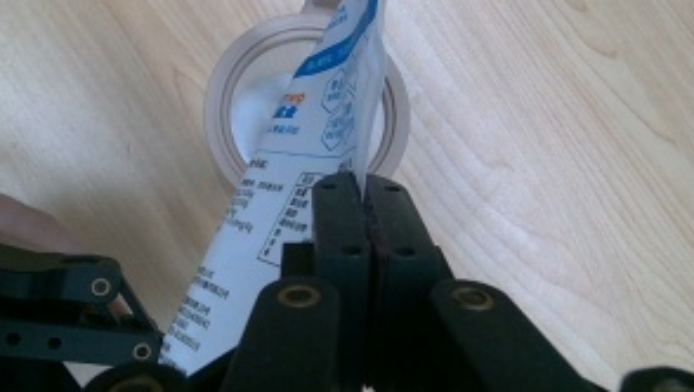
Please give distance of point (194, 213) from point (444, 57). (Unit: m) Number only.
0.17
Relative to the camera, is point (640, 17) nearer than point (194, 213)?
No.
From this vantage point, how far off is point (8, 206)? (Unit: m) Number only.
0.17
For point (126, 157) and point (286, 154), which is farther from the camera?
point (126, 157)
At what distance from the camera does point (444, 57) appear? (Unit: m) Number only.
0.30
Let me know the depth of point (154, 5). (Unit: m) Number only.
0.28
what is distance between point (154, 5) and point (126, 157)
(Unit: m) Number only.
0.08
